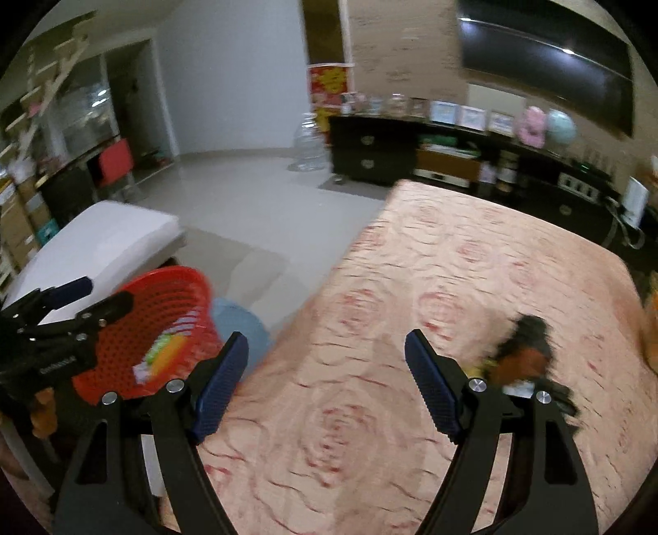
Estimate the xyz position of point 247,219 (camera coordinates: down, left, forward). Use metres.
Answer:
(-0.278, 0.428, 1.309)

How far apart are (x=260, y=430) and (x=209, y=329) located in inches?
4.22

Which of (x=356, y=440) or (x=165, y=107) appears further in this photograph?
(x=165, y=107)

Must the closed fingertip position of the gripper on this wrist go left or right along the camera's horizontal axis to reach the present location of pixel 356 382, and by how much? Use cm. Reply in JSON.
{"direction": "right", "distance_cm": 2.8}

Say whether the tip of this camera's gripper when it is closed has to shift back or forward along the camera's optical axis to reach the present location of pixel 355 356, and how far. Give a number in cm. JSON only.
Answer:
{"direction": "forward", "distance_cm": 12.0}

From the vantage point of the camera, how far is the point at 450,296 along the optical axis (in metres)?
0.295

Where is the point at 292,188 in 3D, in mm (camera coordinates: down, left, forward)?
(-525, 216, 1545)

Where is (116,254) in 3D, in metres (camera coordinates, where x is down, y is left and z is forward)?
(-0.035, 0.450, 0.404)

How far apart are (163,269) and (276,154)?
2.178 meters

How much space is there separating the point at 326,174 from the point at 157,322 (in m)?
1.563

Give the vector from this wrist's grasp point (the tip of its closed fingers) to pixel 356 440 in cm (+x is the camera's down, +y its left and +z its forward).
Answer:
(11.0, -2.5, 5.5)

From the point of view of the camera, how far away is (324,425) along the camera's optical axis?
19.7 centimetres

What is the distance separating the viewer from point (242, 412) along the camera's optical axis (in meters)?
0.207

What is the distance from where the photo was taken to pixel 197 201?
162.7 cm

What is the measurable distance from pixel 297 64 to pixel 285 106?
407 millimetres

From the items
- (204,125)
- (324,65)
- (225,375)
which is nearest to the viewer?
(225,375)

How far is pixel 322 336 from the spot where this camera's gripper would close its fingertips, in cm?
14.6

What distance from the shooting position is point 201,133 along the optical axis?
246.7 centimetres

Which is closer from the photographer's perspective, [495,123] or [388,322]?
[388,322]

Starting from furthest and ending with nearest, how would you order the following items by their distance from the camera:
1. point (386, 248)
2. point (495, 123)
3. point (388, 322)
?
point (495, 123) > point (386, 248) > point (388, 322)

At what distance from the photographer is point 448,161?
112.5cm

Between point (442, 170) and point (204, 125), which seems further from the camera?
point (204, 125)

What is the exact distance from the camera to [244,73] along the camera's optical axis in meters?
1.703

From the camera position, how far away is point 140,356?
289 mm

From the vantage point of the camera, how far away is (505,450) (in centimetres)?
14.6

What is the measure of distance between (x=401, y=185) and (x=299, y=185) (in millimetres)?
1137

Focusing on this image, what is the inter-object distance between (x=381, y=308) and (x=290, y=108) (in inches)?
81.50
